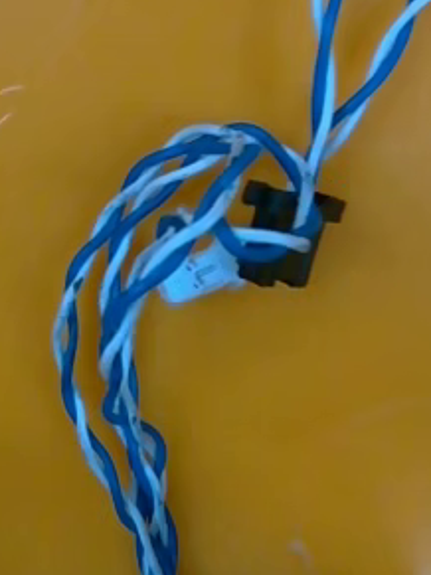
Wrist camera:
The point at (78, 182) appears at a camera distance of 8.9 centimeters.
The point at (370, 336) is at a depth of 9.4 centimeters.
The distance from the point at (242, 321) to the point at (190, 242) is 1.5 centimeters.
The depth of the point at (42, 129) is 8.7 centimeters.
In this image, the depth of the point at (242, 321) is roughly 9.3 centimeters.
